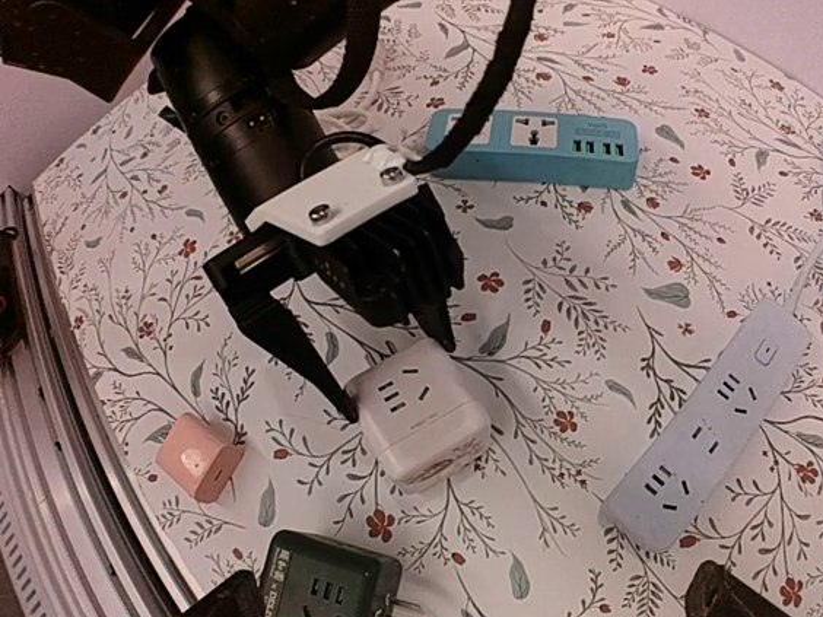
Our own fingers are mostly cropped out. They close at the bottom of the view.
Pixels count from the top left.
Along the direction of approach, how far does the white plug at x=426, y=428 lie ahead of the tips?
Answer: 13.2 cm
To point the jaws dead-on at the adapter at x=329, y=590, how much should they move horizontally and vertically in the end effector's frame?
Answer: 6.6 cm left; 10.3 cm down
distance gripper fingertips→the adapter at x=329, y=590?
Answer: 14.5 cm
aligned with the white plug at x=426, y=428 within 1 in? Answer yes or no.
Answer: no
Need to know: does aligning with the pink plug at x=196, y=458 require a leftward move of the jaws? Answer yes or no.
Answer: yes
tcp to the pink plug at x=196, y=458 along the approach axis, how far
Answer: 15.0 cm
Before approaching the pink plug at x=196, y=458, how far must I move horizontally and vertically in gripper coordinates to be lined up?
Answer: 16.5 cm left; 8.6 cm down
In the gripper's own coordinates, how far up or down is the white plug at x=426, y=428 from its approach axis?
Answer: 4.5 cm down
